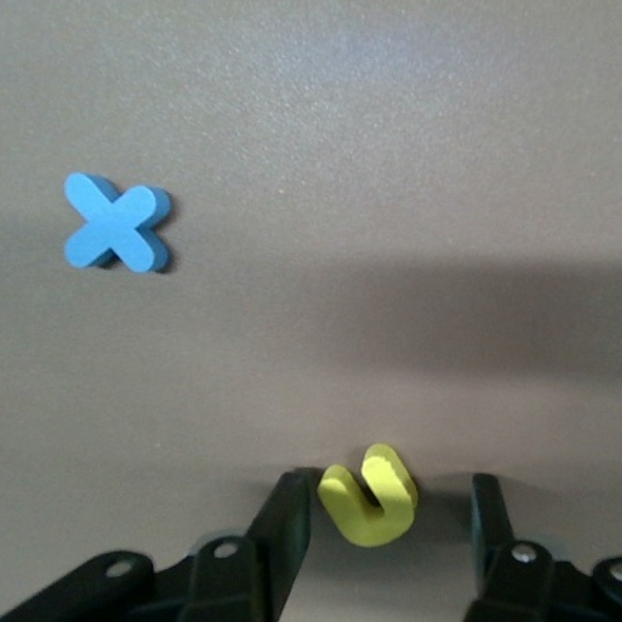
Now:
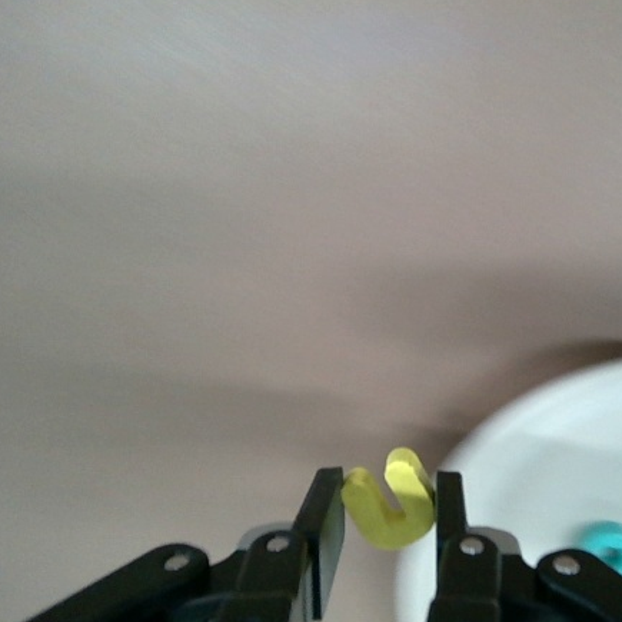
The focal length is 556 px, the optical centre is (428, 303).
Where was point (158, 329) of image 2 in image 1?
out of view
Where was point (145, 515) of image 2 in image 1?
out of view
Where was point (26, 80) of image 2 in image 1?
out of view
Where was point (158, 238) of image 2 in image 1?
out of view
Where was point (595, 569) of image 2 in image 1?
on the gripper
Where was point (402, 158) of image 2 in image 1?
out of view
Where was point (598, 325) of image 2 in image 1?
out of view
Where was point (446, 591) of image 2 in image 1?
on the gripper
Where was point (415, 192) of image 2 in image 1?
out of view
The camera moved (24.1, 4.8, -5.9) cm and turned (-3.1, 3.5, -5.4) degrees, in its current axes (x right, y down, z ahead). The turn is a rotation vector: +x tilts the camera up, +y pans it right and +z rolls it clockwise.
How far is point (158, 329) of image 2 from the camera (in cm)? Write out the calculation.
In image 1: out of view, so can't triangulate
Depth ≈ 21.8 cm
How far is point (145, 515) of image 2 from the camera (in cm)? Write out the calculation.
In image 1: out of view, so can't triangulate
Depth ≈ 23.7 cm
